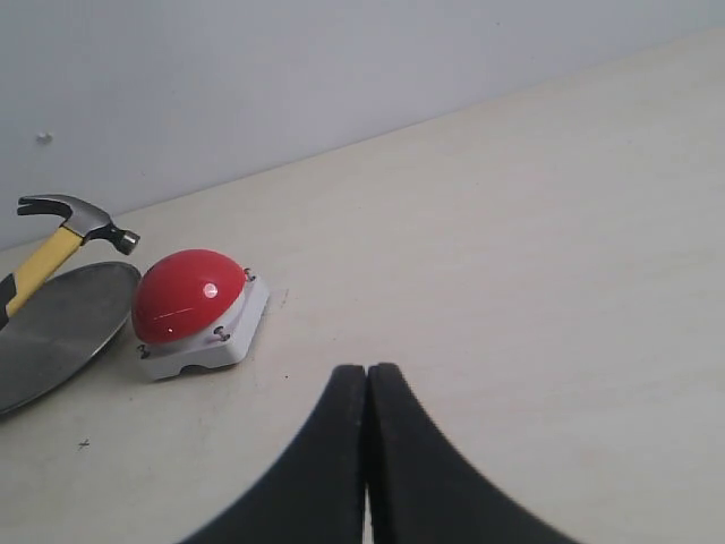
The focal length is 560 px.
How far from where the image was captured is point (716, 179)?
414 millimetres

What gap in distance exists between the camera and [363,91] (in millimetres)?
660

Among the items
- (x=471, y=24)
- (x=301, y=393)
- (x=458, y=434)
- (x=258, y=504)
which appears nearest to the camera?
(x=258, y=504)

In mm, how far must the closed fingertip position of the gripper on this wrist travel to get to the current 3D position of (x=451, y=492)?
49

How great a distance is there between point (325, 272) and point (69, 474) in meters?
0.240

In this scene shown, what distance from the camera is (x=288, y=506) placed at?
67 millimetres

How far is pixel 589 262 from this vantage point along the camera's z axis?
1.274ft

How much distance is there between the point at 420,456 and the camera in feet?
0.266

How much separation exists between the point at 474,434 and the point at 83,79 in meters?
0.605

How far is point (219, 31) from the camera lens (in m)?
0.621

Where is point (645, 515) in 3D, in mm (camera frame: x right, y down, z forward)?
(125, 117, 249)

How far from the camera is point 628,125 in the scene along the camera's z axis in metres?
0.516

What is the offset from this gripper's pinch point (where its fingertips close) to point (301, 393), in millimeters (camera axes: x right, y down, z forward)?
(-42, 64, 261)

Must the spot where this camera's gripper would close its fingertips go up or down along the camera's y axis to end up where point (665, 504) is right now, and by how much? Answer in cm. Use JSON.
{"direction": "down", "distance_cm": 7.9}

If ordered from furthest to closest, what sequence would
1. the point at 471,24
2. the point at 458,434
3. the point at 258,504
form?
the point at 471,24, the point at 458,434, the point at 258,504

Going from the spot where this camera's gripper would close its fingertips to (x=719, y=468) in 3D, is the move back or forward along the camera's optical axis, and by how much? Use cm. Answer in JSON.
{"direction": "forward", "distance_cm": 13.4}

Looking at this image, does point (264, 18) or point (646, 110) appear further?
point (264, 18)

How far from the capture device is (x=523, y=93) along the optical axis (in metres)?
0.647

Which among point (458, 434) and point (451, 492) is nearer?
point (451, 492)

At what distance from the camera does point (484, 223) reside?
18.39 inches

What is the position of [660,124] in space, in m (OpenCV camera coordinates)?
(0.265, -0.112, 0.499)

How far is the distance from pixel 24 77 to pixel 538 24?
59.2cm

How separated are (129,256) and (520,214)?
448mm

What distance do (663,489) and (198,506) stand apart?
25.1 cm

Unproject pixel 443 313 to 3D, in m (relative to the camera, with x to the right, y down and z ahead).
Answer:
(0.059, 0.045, 0.397)

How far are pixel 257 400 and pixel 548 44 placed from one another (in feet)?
1.615
